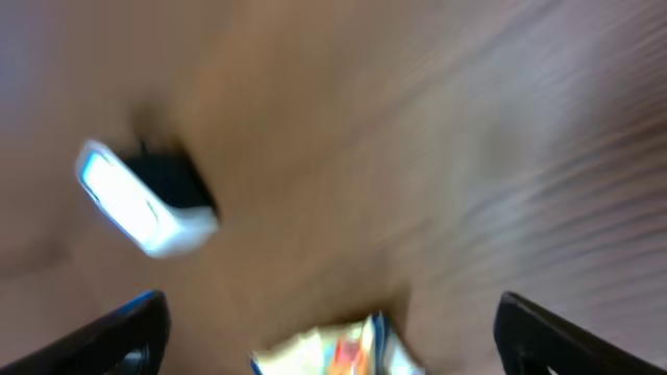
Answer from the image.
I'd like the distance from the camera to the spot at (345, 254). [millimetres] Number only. 301
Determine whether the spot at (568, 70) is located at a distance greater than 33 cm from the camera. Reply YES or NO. NO.
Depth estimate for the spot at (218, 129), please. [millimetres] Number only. 365
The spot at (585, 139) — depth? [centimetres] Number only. 18.6
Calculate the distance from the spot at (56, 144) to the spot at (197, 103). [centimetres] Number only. 46.1
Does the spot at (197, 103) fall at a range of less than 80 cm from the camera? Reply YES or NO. YES.
